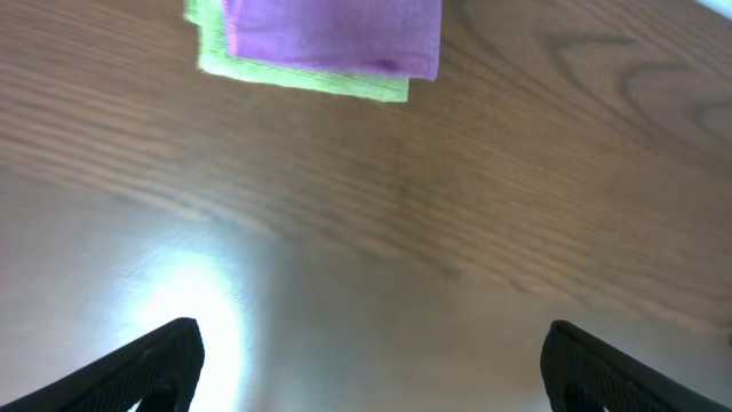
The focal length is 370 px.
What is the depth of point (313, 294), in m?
0.34
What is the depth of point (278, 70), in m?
0.28
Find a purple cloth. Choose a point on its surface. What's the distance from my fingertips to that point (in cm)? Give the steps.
Where the fingertips would meet: pixel (365, 337), depth ~ 9.5 cm
Purple cloth: pixel (344, 36), depth ~ 25.7 cm
Ahead = object depth - fingertip depth = 25.7 - 9.5 = 16.2 cm
Right of the fingertips ~ -1.6 cm
Down from the fingertips ~ -15.2 cm
Straight-line distance = sqrt(ahead**2 + right**2 + down**2) = sqrt(16.2**2 + (-1.6)**2 + (-15.2)**2) = 22.3 cm
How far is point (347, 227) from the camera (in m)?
0.34
